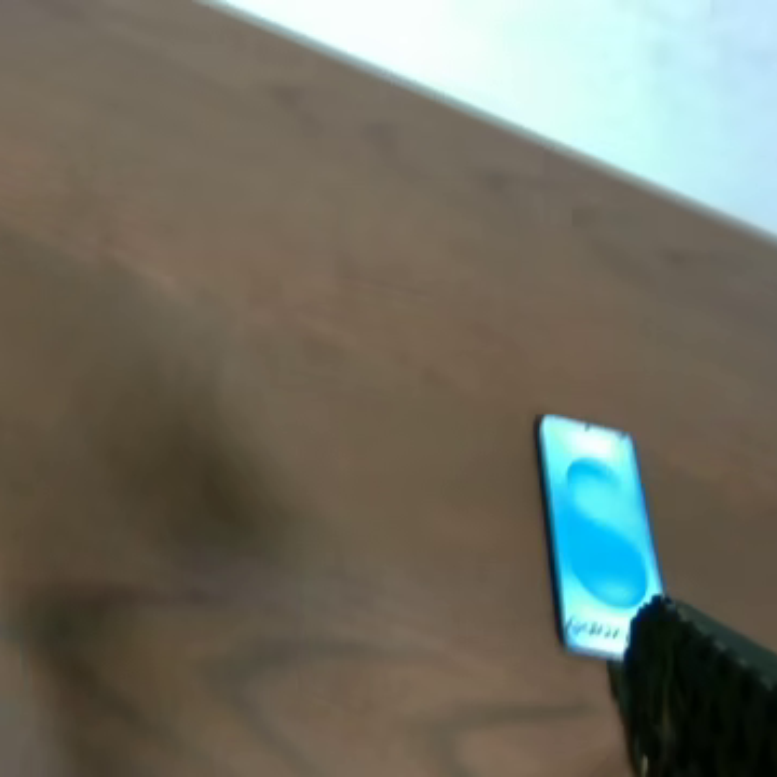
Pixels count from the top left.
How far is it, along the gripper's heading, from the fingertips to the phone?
around 27.0 cm
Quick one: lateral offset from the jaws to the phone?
right 18.8 cm
